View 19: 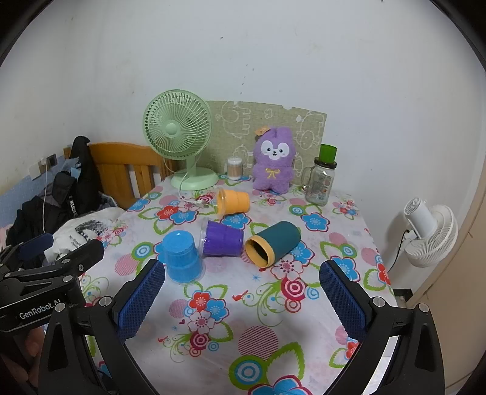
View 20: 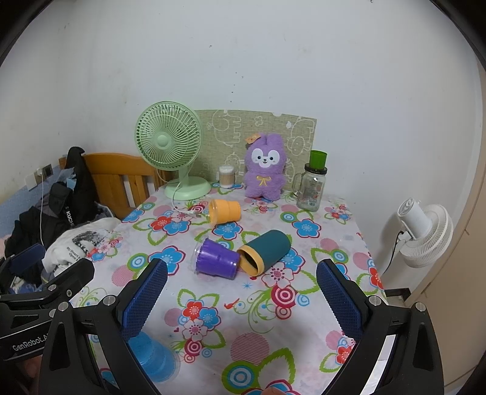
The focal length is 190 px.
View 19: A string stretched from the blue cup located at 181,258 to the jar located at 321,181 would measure seventeen inches.
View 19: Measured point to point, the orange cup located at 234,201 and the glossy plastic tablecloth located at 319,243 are nine inches apart.
